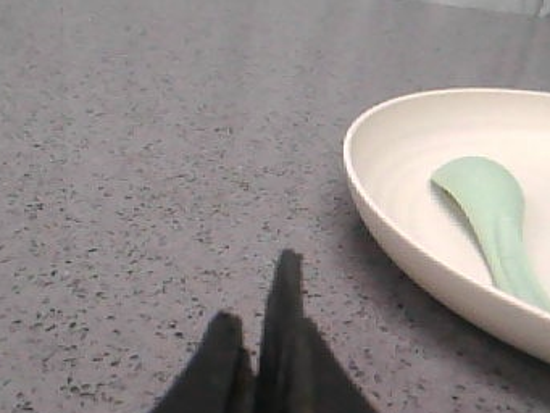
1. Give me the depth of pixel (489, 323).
9.6 in.
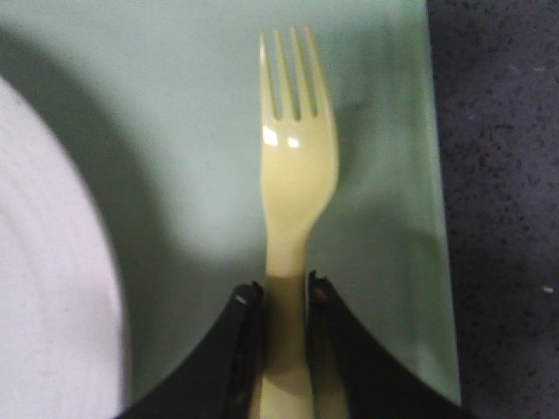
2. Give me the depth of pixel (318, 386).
3.8 in.
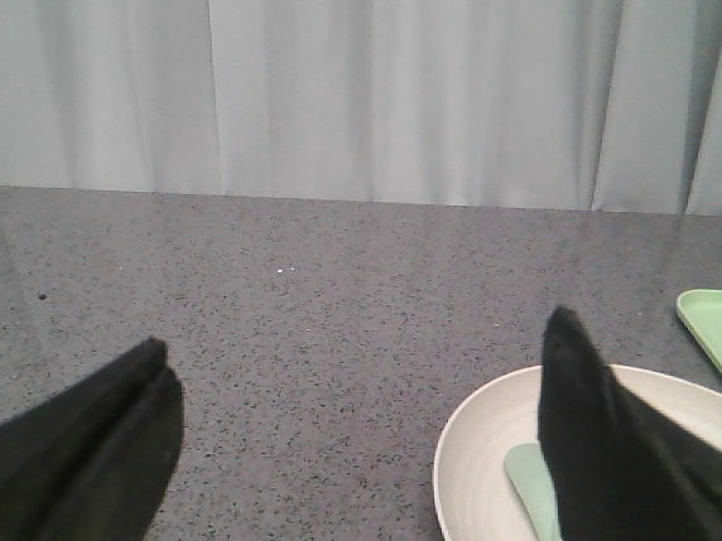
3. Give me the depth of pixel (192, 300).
21.5 in.
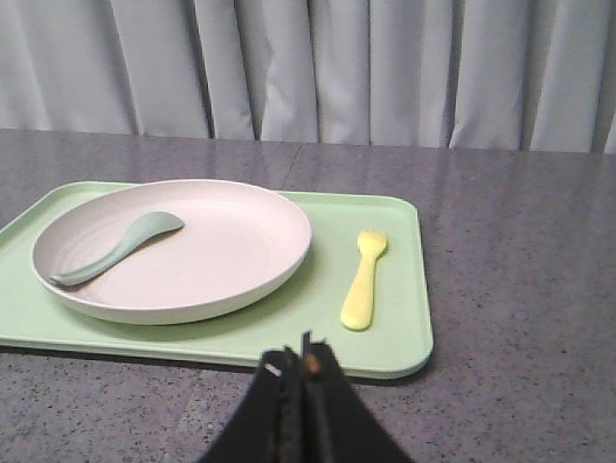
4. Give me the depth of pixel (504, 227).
22.0 in.
